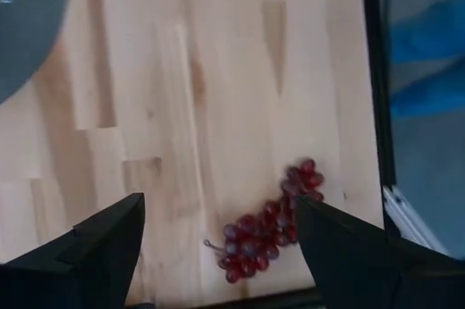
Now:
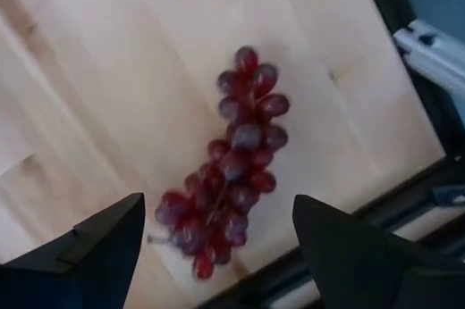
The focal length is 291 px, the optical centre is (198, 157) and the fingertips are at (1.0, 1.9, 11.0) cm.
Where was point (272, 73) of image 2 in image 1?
[322, 180]
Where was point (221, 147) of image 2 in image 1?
[273, 205]
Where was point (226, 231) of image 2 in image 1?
[259, 257]
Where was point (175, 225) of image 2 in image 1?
[236, 239]
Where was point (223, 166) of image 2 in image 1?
[276, 217]
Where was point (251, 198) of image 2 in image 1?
[285, 242]
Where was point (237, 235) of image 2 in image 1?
[267, 262]
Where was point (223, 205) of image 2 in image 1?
[264, 240]
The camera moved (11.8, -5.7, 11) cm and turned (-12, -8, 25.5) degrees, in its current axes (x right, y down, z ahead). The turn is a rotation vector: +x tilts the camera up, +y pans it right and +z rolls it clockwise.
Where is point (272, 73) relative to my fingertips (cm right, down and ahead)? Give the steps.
In image 1: (322, 180)
Lens distortion: small
Corrected for the turn = (322, 180) rotated by (12, 8, -25.5) degrees = (360, 49)
Parallax in x = 360 − 272 = 88 px
Pixels from centre = 360 − 198 = 162 px
Depth = (focal length × move right − pixels from centre × move ahead) ÷ parallax = (291 × 11.8 − 162 × 11) ÷ 88 = (3433.8 − 1782) ÷ 88 = 1651.8 ÷ 88 = 18.8 cm
Right of the camera = (x − centre x) × depth ÷ focal length = (272 − 198) × 18.8 ÷ 291 = 4.8 cm
Down from the camera = (y − centre y) × depth ÷ focal length = (73 − 157) × 18.8 ÷ 291 = -5.4 cm
From the fingertips = (right, down, depth) − fingertips = (4.8, -5.4, 18.8) − (1.0, 1.9, 11.0) = (3.8, -7.3, 7.8) cm
Would closing now pinch that exact spot? no
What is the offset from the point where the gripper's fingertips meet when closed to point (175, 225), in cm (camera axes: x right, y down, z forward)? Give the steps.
In image 1: (236, 239)
Lens distortion: small
Corrected for the turn = (236, 239) rotated by (12, 8, -25.5) degrees = (294, 146)
Parallax in x = 294 − 175 = 119 px
Pixels from centre = 294 − 198 = 96 px
Depth = (focal length × move right − pixels from centre × move ahead) ÷ parallax = (291 × 11.8 − 96 × 11) ÷ 119 = (3433.8 − 1056) ÷ 119 = 2377.8 ÷ 119 = 20.0 cm
Right of the camera = (x − centre x) × depth ÷ focal length = (175 − 198) × 20.0 ÷ 291 = -1.6 cm
Down from the camera = (y − centre y) × depth ÷ focal length = (225 − 157) × 20.0 ÷ 291 = 4.7 cm
From the fingertips = (right, down, depth) − fingertips = (-1.6, 4.7, 20.0) − (1.0, 1.9, 11.0) = (-2.6, 2.8, 9.0) cm
Would closing now pinch that exact spot? no
